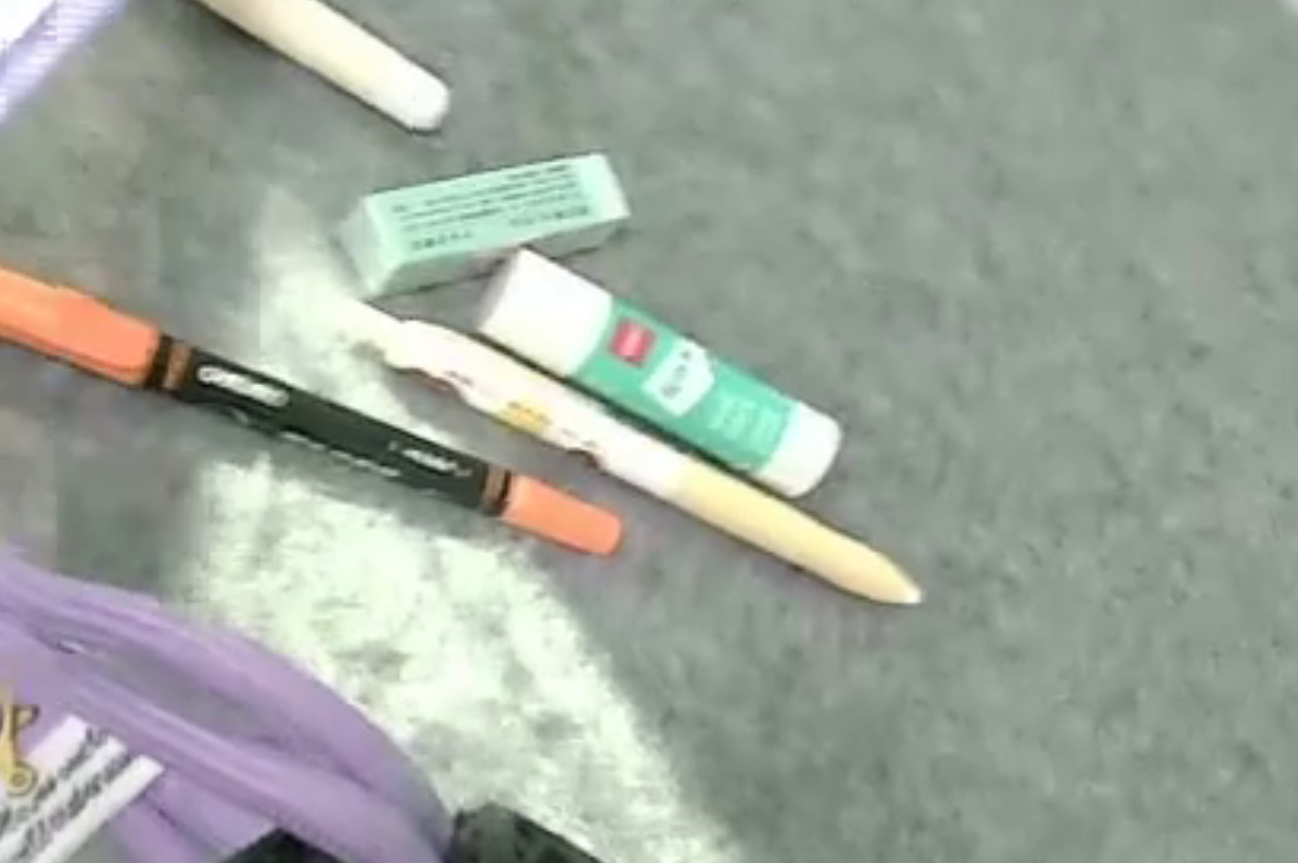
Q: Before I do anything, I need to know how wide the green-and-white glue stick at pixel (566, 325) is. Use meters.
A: Approximately 0.019 meters.
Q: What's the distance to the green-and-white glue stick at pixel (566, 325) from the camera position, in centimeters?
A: Approximately 29.3 centimeters.
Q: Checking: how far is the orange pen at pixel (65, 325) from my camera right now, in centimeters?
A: Approximately 25.3 centimeters.
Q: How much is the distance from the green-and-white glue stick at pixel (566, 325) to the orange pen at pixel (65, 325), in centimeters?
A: Approximately 9.8 centimeters.
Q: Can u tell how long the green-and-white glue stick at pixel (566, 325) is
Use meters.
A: Approximately 0.083 meters.
